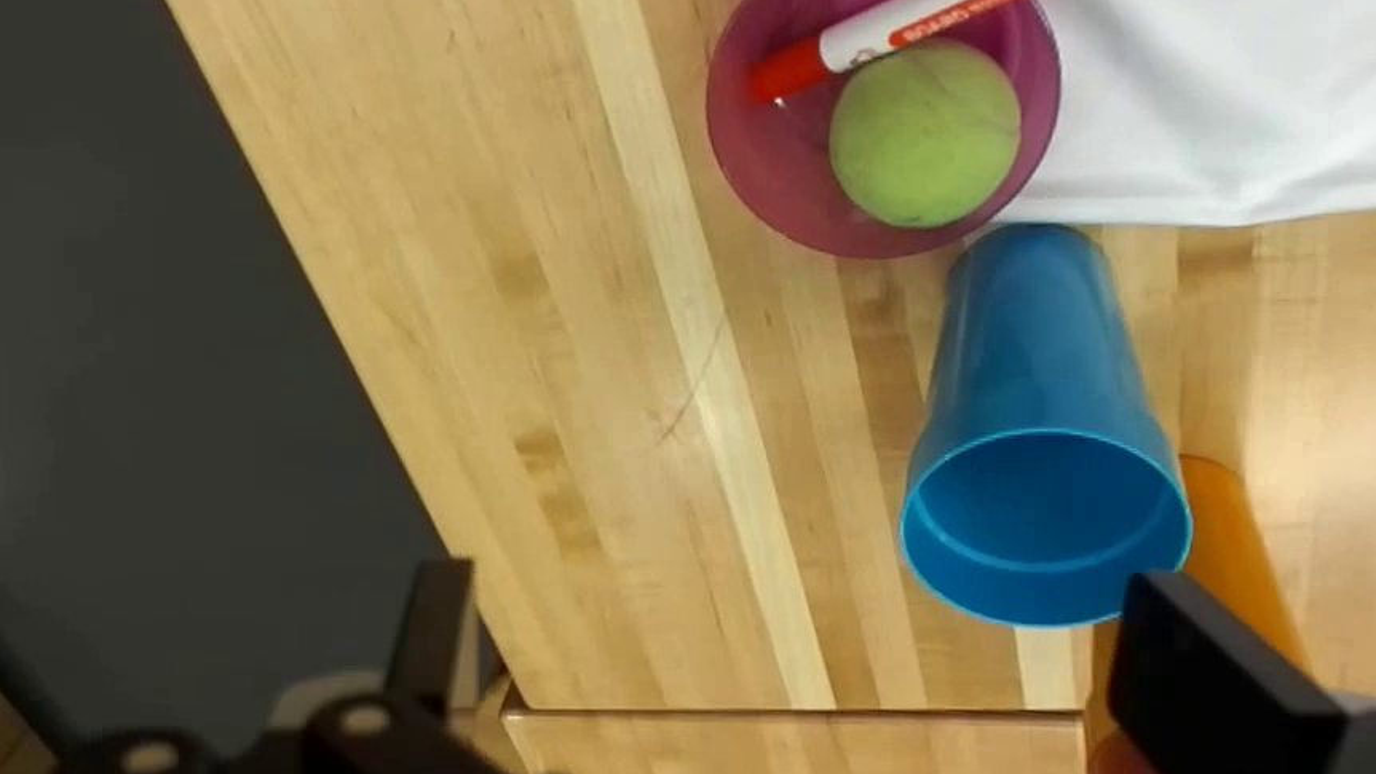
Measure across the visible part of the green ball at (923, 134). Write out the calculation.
True span: about 6.4 cm
Edge pixels: (829, 134), (1020, 134)
Span in pixels = 1020 - 829 = 191 px
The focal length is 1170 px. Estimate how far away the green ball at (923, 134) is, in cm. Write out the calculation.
Distance from the camera = focal length * true span / span in pixels = 1170 * 6.4 / 191 = 39.2 cm
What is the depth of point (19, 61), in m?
1.615
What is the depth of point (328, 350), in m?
1.801
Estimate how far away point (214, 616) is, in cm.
233.3
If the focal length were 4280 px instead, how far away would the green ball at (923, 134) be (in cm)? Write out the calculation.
Distance from the camera = focal length * true span / span in pixels = 4280 * 6.4 / 191 = 143.4 cm
